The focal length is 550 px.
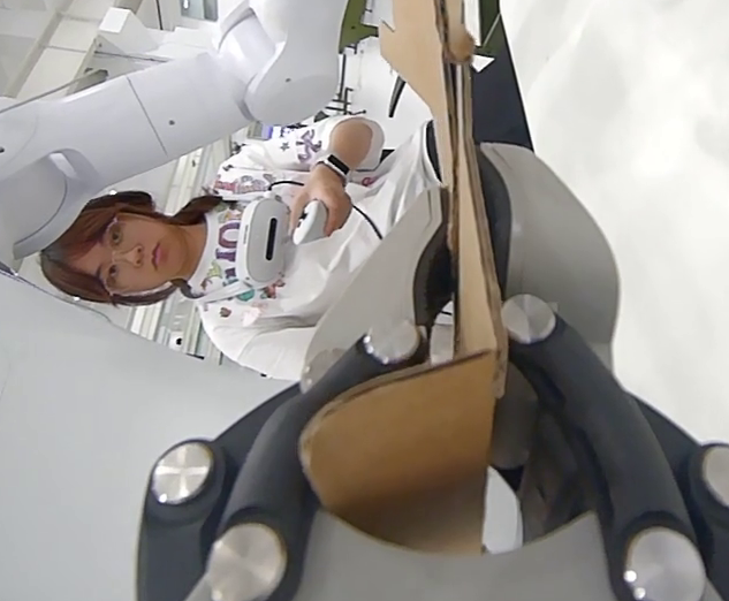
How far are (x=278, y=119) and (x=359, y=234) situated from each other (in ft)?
1.50

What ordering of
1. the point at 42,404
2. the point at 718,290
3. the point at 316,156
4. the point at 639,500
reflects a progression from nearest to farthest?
the point at 639,500
the point at 718,290
the point at 42,404
the point at 316,156

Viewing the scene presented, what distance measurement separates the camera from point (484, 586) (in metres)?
0.06

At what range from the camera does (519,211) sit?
0.332 ft

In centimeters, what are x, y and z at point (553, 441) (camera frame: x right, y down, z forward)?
(2.8, 2.1, 8.3)

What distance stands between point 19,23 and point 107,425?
21.299ft

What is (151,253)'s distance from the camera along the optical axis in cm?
98.6

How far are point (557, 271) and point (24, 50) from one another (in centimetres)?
678.2

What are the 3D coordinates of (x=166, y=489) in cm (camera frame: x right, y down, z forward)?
(-2.5, 2.3, 8.0)

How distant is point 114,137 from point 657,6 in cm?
46.5

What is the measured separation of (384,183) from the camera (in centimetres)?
99.4

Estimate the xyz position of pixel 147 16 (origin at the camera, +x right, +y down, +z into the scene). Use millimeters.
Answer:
(-2400, -3055, 5916)

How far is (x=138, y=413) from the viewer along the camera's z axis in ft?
1.43

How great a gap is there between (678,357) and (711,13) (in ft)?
0.64

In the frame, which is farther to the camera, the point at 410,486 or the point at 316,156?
the point at 316,156

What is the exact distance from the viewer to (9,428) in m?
0.39

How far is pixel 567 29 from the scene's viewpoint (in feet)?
1.34

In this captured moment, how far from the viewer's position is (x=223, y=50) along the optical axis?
52.2 centimetres

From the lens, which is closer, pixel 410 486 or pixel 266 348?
pixel 410 486

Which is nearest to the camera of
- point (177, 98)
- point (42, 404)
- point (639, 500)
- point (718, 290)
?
point (639, 500)

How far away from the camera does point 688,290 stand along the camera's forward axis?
11.13 inches

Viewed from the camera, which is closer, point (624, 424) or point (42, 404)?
point (624, 424)

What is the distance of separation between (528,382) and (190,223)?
3.422 ft
